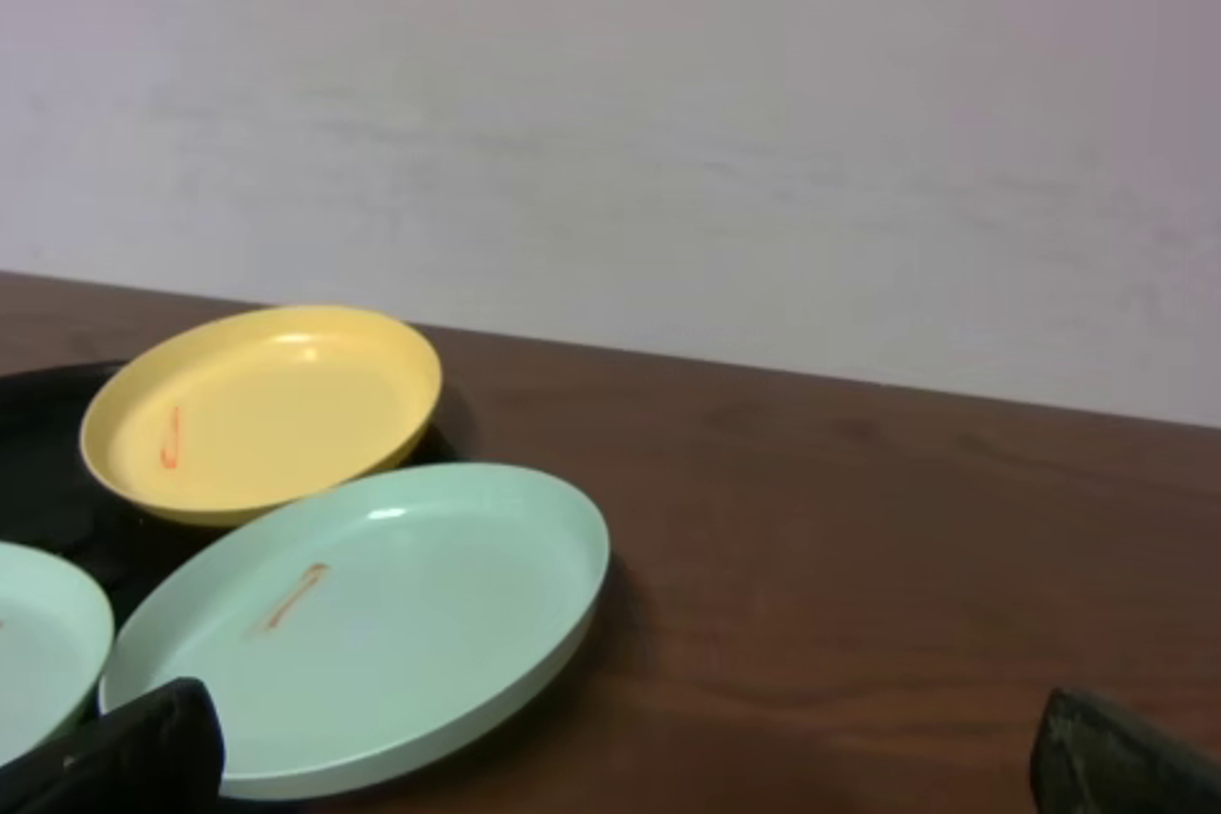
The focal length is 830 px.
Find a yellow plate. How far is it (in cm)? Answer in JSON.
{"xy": [265, 405], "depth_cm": 45.2}
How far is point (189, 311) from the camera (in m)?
0.597
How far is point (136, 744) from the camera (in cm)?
8.0
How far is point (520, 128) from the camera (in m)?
0.526
